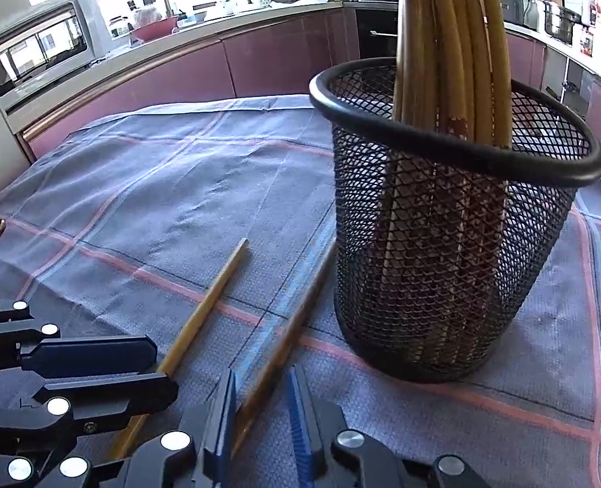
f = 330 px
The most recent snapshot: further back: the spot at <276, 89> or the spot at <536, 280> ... The spot at <276, 89>.
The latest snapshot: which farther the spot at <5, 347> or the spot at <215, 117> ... The spot at <215, 117>.
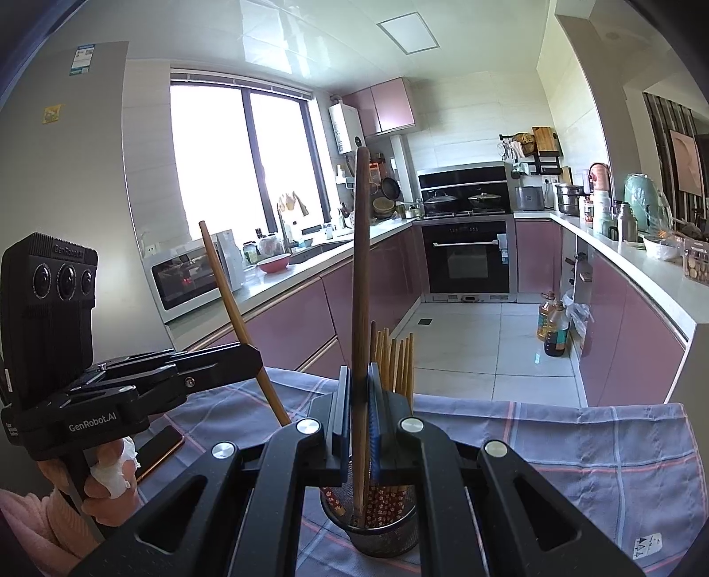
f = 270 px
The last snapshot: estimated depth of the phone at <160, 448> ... 35.8 cm.
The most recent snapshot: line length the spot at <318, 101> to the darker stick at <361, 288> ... 273.2 cm.
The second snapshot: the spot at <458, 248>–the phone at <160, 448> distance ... 237.6 cm.
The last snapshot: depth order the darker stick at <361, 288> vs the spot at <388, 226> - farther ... The spot at <388, 226>.
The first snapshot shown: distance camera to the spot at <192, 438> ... 6.9 cm.
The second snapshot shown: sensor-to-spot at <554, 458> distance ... 22.6 cm.
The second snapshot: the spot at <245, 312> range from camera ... 88.9 cm.
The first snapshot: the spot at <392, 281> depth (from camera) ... 9.8 cm.
